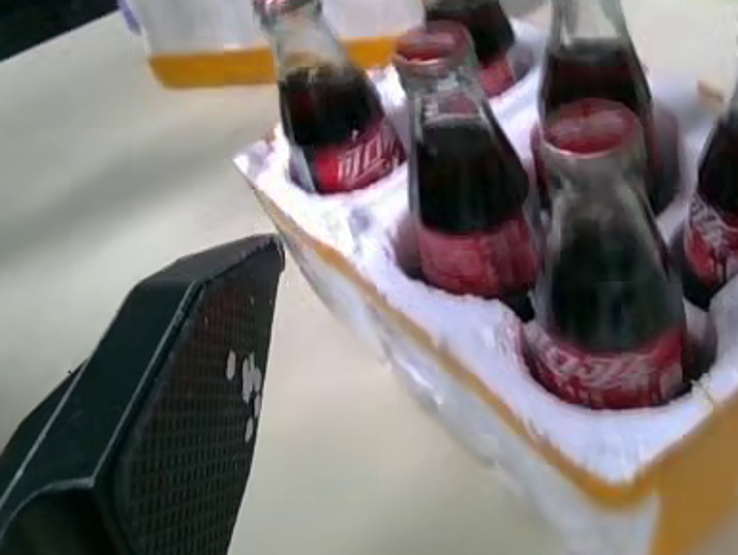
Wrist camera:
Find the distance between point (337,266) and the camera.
It's roughly 33.4 centimeters from the lens.

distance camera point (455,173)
26.7 centimeters.

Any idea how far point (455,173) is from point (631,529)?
Around 13.1 centimeters, point to point.

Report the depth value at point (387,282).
Looks like 30.3 centimeters.

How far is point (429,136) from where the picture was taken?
26.2 centimeters, roughly.

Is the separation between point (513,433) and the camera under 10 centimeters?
no

